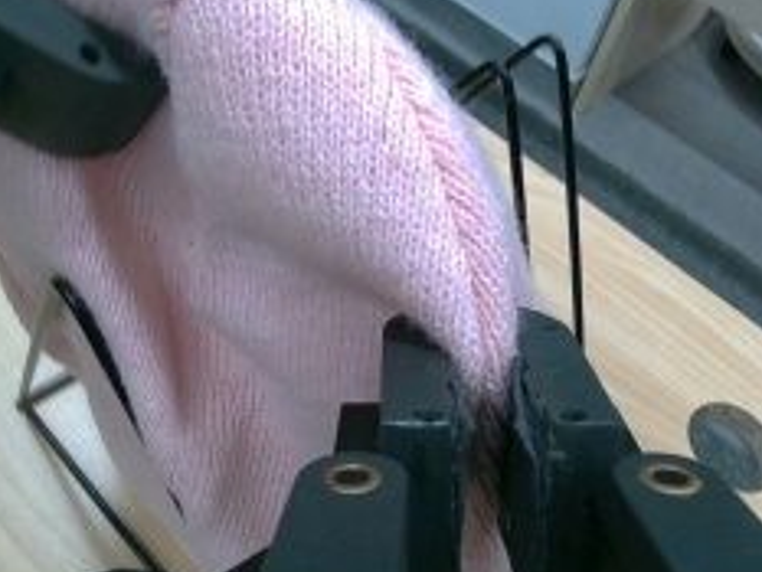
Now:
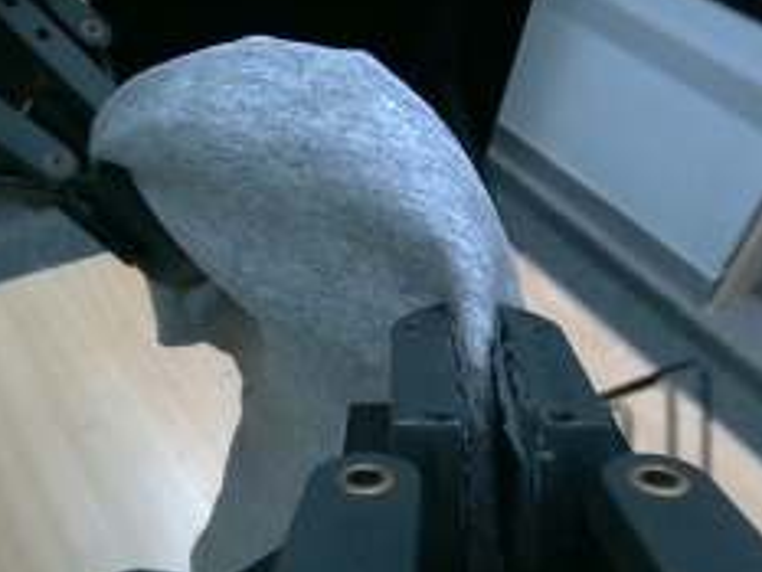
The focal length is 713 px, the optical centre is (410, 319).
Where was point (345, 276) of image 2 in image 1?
moved
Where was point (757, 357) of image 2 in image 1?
[621, 161]
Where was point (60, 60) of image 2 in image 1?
out of view
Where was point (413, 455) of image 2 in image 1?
on the gripper
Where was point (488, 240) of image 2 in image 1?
moved
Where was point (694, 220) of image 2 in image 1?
[551, 14]
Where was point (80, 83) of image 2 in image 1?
out of view
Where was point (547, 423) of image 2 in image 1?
on the gripper
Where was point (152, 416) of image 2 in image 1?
out of view
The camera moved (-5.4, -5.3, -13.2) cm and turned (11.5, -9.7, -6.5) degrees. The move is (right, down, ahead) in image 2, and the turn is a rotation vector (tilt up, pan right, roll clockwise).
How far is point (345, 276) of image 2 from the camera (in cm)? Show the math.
In image 1: it moved, so can't triangulate
Depth ≈ 12.1 cm
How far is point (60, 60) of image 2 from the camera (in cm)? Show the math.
In image 1: out of view, so can't triangulate
Depth ≈ 20.3 cm
